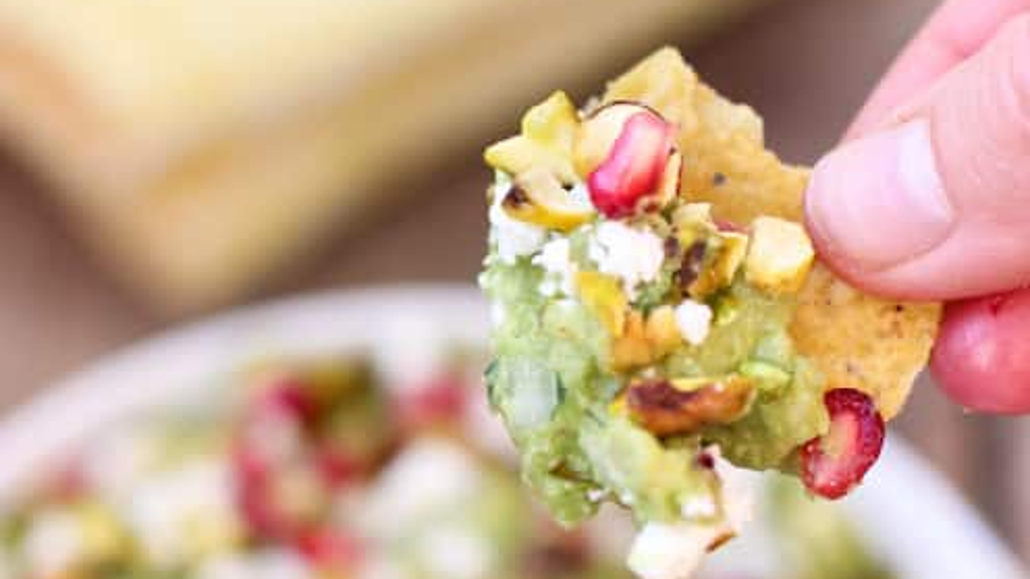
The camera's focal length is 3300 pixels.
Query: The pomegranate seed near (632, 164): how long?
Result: 0.4 in
